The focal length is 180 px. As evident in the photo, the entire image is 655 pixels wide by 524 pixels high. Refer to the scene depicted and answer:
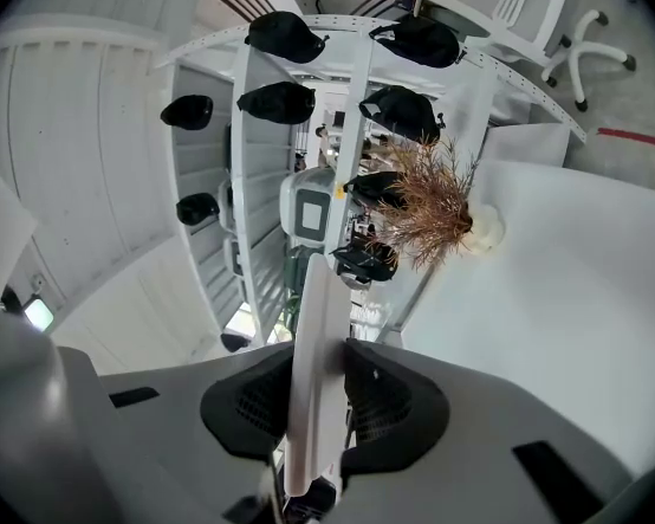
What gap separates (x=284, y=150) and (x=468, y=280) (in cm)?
116.1

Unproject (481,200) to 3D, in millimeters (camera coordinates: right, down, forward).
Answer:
(369, -144, 337)

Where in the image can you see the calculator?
(316, 289)

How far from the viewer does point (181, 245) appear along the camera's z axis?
1.744 metres

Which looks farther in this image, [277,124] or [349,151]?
[277,124]

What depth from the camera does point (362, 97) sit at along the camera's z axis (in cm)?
42.3

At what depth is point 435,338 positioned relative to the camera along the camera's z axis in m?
0.436

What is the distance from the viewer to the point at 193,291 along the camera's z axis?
7.265ft

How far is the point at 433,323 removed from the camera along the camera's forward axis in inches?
18.58

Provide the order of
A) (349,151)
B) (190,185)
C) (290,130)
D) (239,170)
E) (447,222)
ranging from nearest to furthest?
1. (447,222)
2. (349,151)
3. (239,170)
4. (190,185)
5. (290,130)

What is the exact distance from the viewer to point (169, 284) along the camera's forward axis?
5.843 feet

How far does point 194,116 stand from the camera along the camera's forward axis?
0.488 m

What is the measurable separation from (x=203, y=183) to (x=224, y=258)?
0.607m

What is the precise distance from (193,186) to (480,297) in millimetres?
1303

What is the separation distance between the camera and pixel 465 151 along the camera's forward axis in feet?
1.506

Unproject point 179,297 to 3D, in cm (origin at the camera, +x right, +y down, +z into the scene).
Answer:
(-197.5, 48.8, 197.1)

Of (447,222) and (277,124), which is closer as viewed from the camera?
(447,222)

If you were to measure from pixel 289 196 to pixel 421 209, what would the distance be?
0.568m
